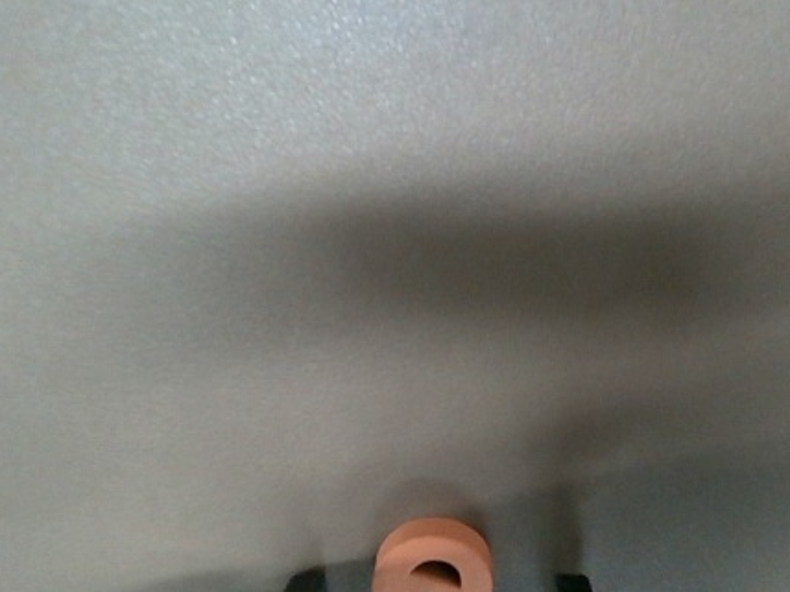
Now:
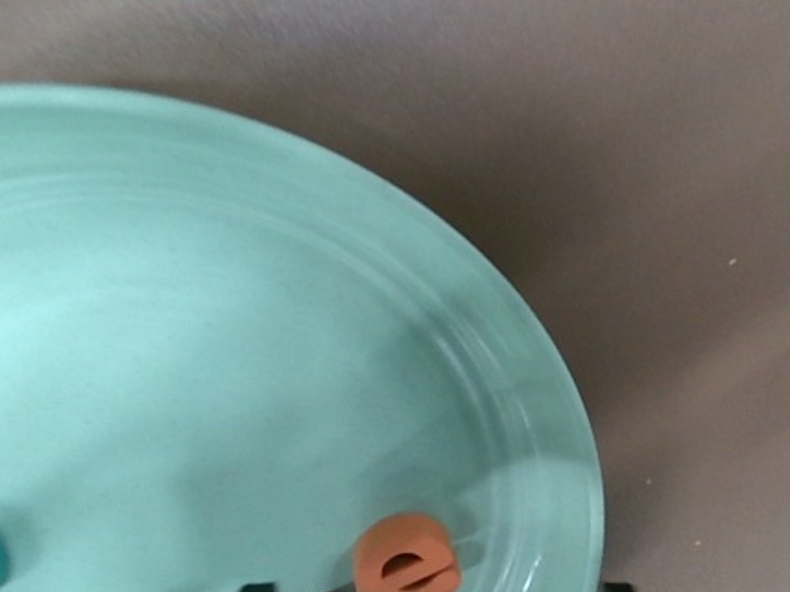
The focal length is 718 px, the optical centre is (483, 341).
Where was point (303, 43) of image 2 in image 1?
out of view
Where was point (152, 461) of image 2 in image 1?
out of view
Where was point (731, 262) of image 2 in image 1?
out of view
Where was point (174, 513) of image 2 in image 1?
out of view
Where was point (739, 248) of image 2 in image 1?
out of view
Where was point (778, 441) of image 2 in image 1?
out of view
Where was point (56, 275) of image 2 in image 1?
out of view
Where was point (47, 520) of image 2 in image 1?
out of view
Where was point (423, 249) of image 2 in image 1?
out of view
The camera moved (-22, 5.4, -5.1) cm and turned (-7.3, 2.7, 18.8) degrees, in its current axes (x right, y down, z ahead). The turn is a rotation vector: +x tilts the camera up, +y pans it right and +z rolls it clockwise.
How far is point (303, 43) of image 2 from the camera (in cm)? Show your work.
Match in image 1: out of view, so can't triangulate
Depth: about 13.8 cm
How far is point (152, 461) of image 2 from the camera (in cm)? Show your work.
Match in image 1: out of view, so can't triangulate
Depth: about 15.5 cm
